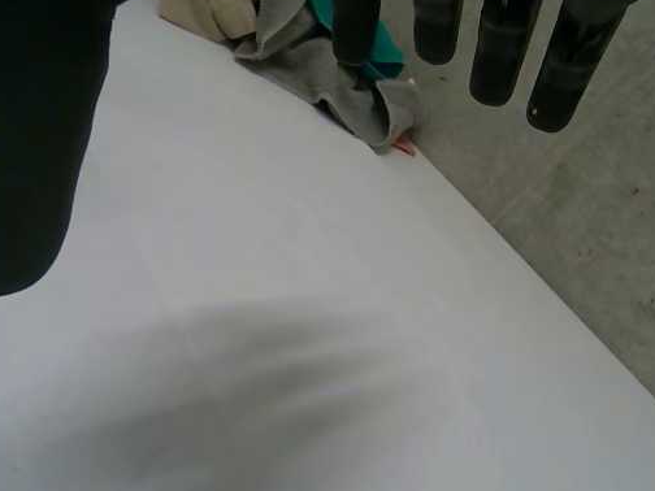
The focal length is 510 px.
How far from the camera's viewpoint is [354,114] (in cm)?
63.2

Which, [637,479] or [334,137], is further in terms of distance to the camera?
[334,137]

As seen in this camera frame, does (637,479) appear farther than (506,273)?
No

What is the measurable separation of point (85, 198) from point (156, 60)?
0.751 ft

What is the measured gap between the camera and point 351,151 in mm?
571

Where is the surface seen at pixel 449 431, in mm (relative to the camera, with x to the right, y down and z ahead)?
(72, 110, 300)

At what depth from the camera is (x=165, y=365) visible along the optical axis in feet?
0.73

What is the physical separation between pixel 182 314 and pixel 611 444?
1.208 ft

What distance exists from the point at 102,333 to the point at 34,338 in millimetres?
26

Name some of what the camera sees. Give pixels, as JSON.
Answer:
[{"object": "small red scrap", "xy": [404, 147]}]

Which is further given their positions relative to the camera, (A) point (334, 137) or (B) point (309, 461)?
(A) point (334, 137)

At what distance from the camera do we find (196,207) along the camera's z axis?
32.1 cm

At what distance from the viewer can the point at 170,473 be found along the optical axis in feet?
0.62

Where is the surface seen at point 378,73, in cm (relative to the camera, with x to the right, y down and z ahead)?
(7.0, -23.5, 69.7)

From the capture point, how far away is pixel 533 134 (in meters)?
0.67

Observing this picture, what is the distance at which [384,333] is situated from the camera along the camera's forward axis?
1.105 ft

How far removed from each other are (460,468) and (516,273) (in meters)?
0.37

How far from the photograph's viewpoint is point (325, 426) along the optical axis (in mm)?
248
